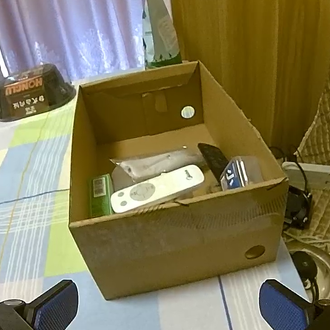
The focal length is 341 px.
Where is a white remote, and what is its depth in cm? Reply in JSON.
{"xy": [157, 188], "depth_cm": 40.9}
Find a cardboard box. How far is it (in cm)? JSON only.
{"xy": [166, 252], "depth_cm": 34.3}
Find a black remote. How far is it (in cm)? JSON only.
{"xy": [210, 154], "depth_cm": 51.0}
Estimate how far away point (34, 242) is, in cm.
47.1
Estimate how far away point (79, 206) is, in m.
0.356
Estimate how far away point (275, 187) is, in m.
0.308
